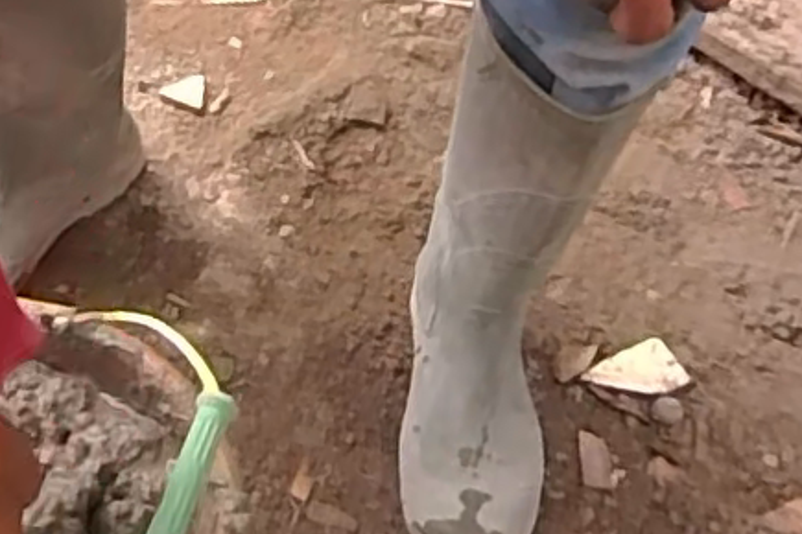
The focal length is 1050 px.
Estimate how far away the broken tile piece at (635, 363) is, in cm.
86.1
